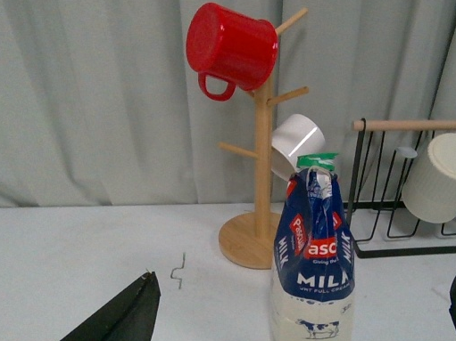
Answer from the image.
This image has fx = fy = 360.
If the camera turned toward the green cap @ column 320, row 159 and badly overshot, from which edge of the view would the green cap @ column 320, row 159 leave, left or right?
Left
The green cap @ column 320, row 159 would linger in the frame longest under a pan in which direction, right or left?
Right
